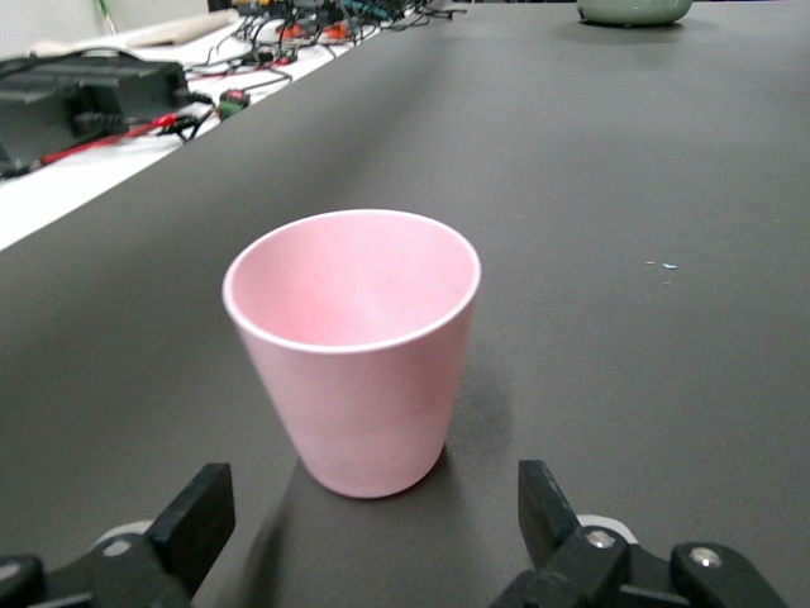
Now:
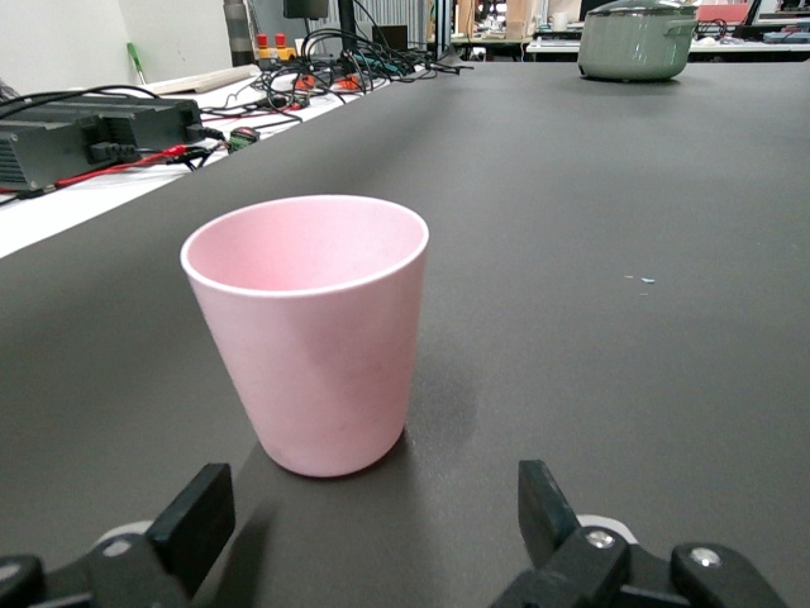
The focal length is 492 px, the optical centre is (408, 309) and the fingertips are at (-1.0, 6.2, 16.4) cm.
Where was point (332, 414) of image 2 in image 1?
[383, 447]
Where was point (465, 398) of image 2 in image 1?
[499, 403]
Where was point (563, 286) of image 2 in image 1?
[585, 275]
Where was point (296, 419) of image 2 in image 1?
[348, 453]
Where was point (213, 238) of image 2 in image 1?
[251, 270]
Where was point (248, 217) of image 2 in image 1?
[282, 239]
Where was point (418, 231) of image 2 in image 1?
[467, 260]
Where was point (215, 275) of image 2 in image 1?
[260, 315]
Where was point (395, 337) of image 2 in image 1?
[446, 375]
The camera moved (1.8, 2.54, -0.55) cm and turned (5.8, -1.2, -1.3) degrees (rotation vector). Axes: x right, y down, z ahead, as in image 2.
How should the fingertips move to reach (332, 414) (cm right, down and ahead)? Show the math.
Match in image 1: (383, 447)
Lens distortion: small
Without the rotation = (383, 447) rotated by (-5.8, 1.2, 1.3) degrees = (389, 502)
Disparity in y = 502 - 414 = 88 px
Pixels from centre = 502 - 309 = 193 px
Depth = (focal length * move down - pixels from centre * move ahead) / disparity = (492 * 2.54 - 193 * (-0.55)) / 88 = (1249.68 - (-106.15)) / 88 = 1355.83 / 88 = 15.4 cm
Right of the camera = (x - centre x) * depth / focal length = (332 - 408) * 15.4 / 492 = -2.4 cm
Down from the camera = (y - centre y) * depth / focal length = (414 - 309) * 15.4 / 492 = 3.3 cm
Offset = (right, down, depth) - fingertips = (-2.4, 3.3, 15.4) - (-1.0, 6.2, 16.4) = (-1.4, -2.9, -1.0) cm
Is that point where the fingertips would close? no
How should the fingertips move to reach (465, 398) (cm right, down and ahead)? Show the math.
Match in image 1: (499, 403)
Lens distortion: small
Without the rotation = (499, 403) rotated by (-5.8, 1.2, 1.3) degrees = (509, 459)
Disparity in y = 459 - 398 = 61 px
Pixels from centre = 459 - 309 = 150 px
Depth = (focal length * move down - pixels from centre * move ahead) / disparity = (492 * 2.54 - 150 * (-0.55)) / 61 = (1249.68 - (-82.5)) / 61 = 1332.18 / 61 = 21.8 cm
Right of the camera = (x - centre x) * depth / focal length = (465 - 408) * 21.8 / 492 = 2.5 cm
Down from the camera = (y - centre y) * depth / focal length = (398 - 309) * 21.8 / 492 = 3.9 cm
Offset = (right, down, depth) - fingertips = (2.5, 3.9, 21.8) - (-1.0, 6.2, 16.4) = (3.5, -2.3, 5.4) cm
Is that point where the fingertips would close? no
